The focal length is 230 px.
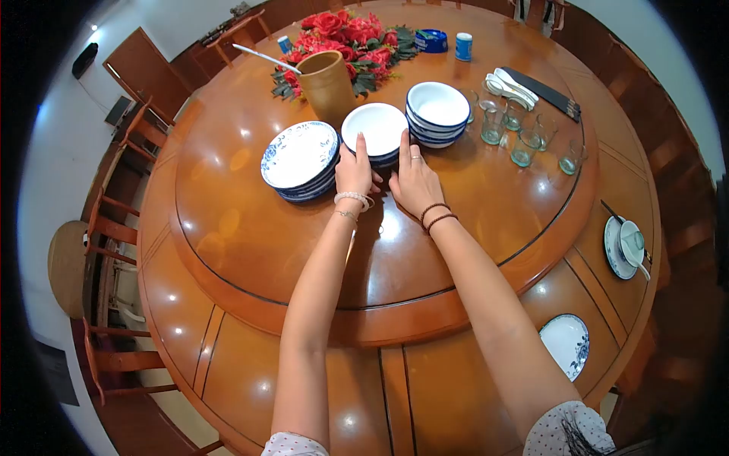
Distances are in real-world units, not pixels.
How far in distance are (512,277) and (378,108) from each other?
1.209 feet

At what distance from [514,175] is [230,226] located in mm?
611

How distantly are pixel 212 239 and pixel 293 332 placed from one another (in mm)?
375

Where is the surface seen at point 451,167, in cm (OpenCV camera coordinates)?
(14.2, -12.5, 41.5)

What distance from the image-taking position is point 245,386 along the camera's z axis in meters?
0.492

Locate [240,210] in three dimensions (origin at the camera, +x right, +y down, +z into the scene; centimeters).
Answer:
(-31.7, -5.3, 47.4)

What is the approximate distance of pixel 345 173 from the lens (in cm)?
34.4

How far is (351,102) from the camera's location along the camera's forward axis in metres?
0.428

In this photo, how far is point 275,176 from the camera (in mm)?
398

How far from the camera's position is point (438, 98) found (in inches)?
13.74

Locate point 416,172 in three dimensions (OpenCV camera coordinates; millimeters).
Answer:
(63, -96, 354)

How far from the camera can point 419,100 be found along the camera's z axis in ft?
1.146

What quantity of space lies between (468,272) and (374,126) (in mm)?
280

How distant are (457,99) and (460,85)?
24.1 cm

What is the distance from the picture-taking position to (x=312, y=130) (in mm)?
429

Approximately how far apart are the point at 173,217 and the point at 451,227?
77.7cm

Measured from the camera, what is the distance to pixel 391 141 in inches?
14.40

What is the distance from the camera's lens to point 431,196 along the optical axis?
35.7 centimetres
